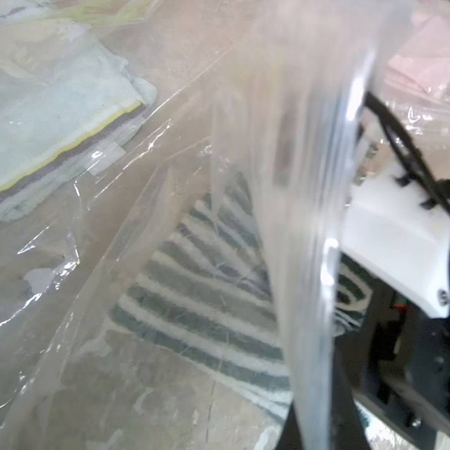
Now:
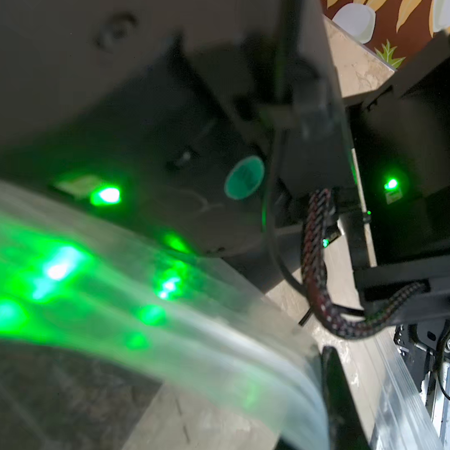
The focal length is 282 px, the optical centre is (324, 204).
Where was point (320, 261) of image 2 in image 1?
moved
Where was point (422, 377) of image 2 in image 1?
out of view
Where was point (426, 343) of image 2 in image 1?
out of view
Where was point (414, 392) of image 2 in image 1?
out of view
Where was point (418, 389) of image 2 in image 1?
out of view
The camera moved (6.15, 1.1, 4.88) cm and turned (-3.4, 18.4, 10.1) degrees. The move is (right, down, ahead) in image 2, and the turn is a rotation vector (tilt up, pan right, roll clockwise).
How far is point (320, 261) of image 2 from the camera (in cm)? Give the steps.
In image 1: it moved, so can't triangulate
Estimated depth ≈ 7.5 cm
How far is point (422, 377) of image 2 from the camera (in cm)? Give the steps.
In image 1: out of view, so can't triangulate
Estimated depth ≈ 25.8 cm
